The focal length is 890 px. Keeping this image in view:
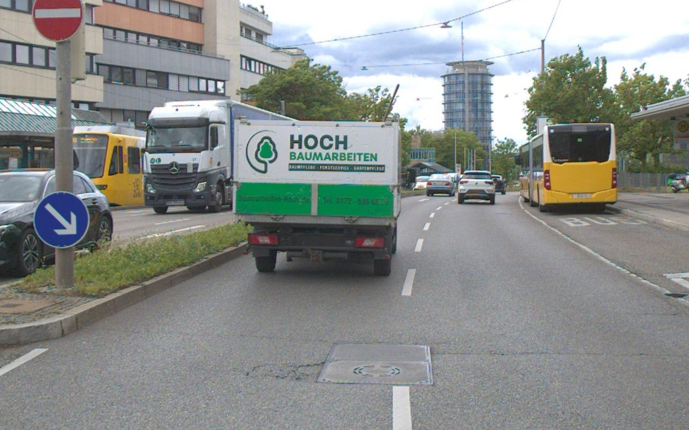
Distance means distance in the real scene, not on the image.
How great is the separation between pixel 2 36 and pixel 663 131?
47.0 metres

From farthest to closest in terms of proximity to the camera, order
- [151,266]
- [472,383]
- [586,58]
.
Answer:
[586,58] > [151,266] > [472,383]

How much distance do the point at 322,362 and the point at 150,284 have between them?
12.7 feet

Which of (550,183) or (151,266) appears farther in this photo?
(550,183)

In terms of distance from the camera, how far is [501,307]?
10356 mm

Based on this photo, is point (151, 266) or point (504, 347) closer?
point (504, 347)

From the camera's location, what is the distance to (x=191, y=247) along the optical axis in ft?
45.5

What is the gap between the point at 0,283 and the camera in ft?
38.5

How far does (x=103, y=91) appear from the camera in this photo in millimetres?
74283

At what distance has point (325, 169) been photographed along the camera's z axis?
1121cm

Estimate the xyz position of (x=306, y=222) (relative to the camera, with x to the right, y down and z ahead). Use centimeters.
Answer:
(-49, 8, 1128)

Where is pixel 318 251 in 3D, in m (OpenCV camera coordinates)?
(-0.34, 0.45, 11.62)

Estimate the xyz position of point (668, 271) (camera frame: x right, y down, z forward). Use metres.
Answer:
(5.11, 0.85, 14.07)

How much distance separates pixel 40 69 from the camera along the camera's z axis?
68189mm

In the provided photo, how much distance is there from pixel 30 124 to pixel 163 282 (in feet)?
117

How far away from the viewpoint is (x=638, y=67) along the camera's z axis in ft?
210

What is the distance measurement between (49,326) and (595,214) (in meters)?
24.3

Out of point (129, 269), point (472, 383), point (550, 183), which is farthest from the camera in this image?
point (550, 183)

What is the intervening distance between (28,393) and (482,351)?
12.2 ft

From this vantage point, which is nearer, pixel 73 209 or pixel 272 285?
pixel 73 209

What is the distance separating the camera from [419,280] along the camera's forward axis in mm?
12436

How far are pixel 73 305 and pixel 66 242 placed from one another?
106 centimetres

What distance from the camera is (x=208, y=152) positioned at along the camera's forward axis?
3193cm
